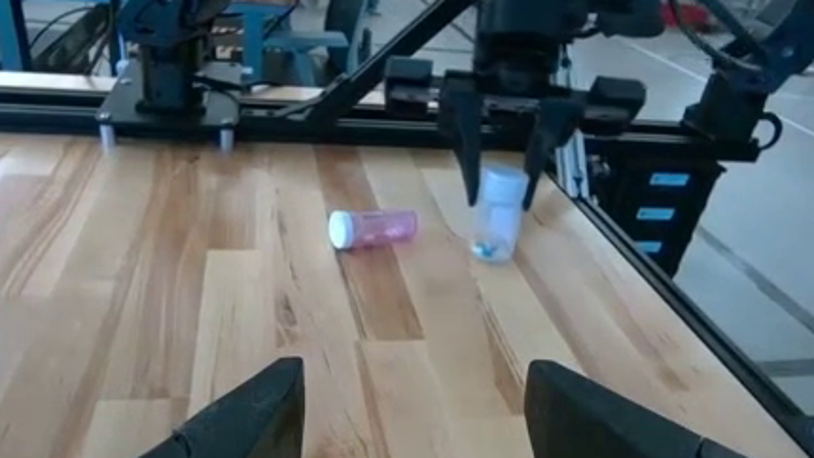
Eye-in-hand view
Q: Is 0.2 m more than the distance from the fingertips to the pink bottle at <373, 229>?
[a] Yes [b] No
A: b
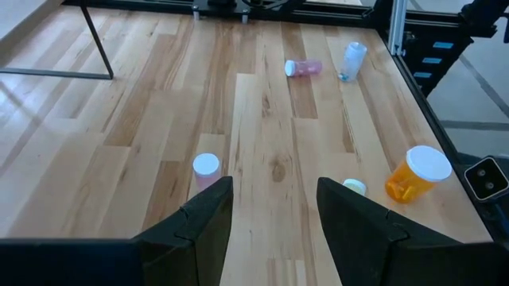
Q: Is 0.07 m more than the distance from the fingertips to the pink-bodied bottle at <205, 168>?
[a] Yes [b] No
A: b
